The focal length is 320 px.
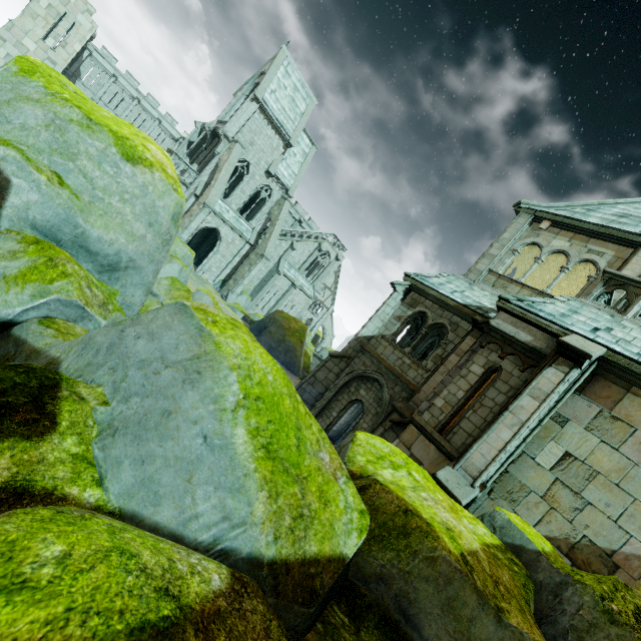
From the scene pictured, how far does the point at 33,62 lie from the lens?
3504 mm

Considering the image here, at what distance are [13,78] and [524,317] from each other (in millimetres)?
10532

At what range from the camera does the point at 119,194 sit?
12.5 feet

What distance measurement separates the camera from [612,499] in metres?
6.58

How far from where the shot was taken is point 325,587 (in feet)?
5.48

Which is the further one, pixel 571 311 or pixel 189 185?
pixel 189 185

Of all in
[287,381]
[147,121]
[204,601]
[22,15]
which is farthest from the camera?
[147,121]

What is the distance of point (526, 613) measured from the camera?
3.01m

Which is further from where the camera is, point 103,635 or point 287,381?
point 287,381

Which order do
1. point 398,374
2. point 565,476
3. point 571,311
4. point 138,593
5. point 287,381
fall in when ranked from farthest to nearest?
point 398,374
point 571,311
point 565,476
point 287,381
point 138,593

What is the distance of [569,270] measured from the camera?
12.1 metres

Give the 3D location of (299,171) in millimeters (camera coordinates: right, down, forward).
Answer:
(-2178, -15778, 34000)

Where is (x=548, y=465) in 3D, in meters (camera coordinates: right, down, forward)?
(5.23, 3.32, 7.36)

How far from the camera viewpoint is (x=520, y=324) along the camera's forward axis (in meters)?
8.87

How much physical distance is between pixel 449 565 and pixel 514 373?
7.41m

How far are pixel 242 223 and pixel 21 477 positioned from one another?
110 ft

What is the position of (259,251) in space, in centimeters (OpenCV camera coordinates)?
(-587, -664, 3103)

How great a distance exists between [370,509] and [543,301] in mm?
8924

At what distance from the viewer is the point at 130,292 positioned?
4363mm

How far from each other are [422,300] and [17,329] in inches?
507

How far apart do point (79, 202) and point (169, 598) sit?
3.96 meters

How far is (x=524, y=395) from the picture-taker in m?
7.57
